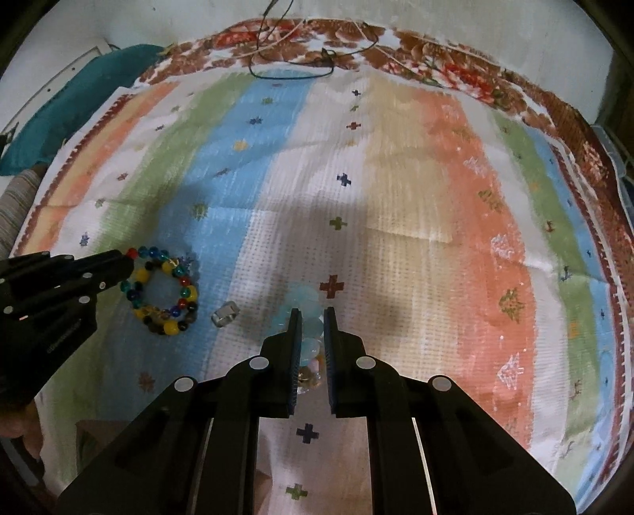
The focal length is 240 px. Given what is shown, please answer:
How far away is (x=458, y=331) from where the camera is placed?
172mm

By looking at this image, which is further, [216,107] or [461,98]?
[461,98]

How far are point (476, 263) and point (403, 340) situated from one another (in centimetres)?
10.9

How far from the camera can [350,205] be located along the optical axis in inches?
8.78

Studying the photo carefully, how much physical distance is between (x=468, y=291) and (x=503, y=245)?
3.40 inches

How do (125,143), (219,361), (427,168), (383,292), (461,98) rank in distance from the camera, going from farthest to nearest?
1. (461,98)
2. (125,143)
3. (427,168)
4. (383,292)
5. (219,361)

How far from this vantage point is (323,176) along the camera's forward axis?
0.238 m

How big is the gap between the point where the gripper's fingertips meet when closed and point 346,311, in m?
0.054

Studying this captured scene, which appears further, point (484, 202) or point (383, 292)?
point (484, 202)

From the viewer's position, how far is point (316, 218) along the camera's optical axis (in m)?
0.217

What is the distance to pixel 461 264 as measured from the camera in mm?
198

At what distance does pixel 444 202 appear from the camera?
231mm

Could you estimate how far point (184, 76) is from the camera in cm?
41.6

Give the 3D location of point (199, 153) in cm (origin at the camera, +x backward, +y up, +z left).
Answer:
(-26.8, 13.6, 15.0)

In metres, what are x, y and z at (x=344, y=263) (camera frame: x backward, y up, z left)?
(-0.197, -0.004, -0.023)

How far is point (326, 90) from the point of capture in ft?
1.108

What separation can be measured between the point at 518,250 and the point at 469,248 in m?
0.080

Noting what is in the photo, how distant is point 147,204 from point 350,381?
0.935 ft

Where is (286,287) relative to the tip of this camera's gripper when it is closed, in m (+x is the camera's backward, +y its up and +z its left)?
(-0.060, 0.014, 0.024)

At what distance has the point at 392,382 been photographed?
2.65 inches

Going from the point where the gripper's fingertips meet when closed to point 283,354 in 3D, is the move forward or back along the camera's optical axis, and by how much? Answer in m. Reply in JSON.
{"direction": "back", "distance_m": 0.044}

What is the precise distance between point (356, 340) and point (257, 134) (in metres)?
0.287

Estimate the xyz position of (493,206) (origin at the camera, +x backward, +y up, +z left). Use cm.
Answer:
(-23.5, 6.4, -21.6)

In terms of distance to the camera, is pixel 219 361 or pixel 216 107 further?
pixel 216 107

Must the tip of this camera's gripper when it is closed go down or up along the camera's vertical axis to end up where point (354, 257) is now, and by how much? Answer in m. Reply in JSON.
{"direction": "up", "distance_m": 0.038}

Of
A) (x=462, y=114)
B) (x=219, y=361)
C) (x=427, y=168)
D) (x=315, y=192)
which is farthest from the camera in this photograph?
(x=462, y=114)

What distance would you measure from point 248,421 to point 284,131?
311 mm
